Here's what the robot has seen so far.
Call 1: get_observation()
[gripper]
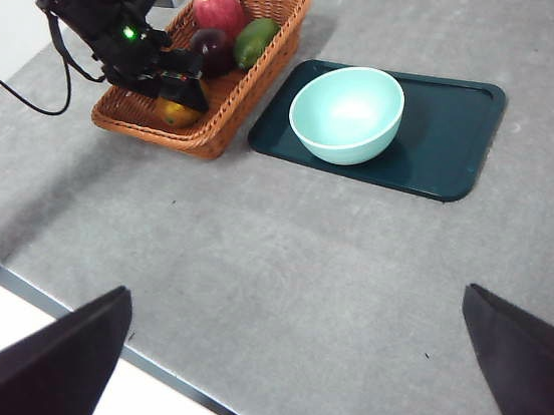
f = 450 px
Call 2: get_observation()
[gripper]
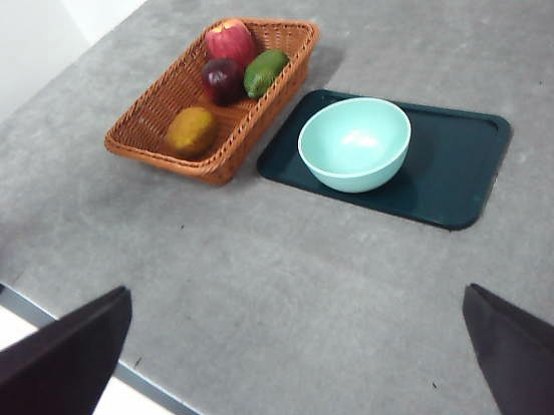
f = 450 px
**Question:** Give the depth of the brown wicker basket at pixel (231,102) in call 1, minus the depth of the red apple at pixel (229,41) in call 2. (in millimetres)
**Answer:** -123 mm.

